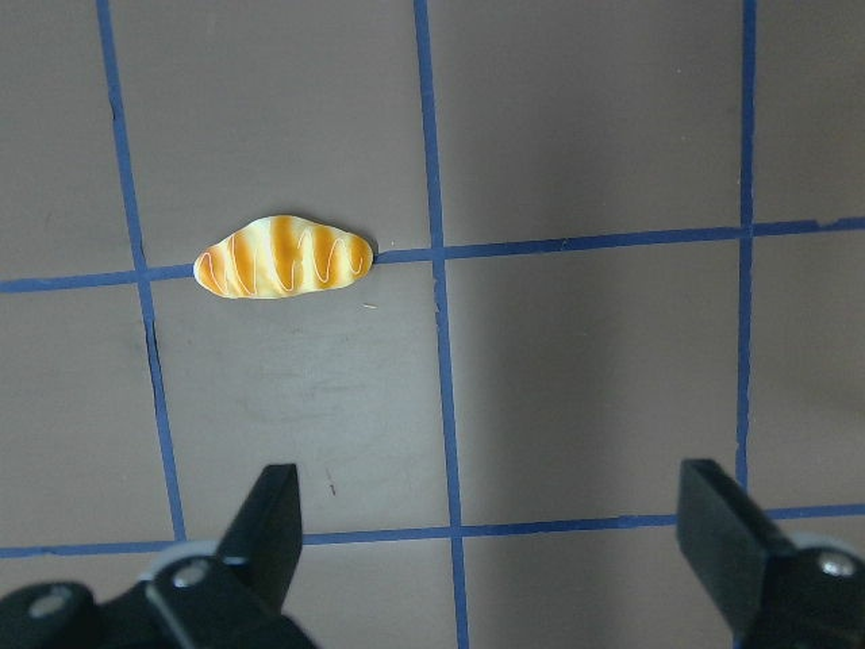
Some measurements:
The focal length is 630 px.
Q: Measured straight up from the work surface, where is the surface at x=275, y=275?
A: ~3.7cm
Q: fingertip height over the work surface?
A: ~35.0cm
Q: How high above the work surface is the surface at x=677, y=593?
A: ~0.0cm
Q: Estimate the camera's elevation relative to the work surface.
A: ~50.0cm
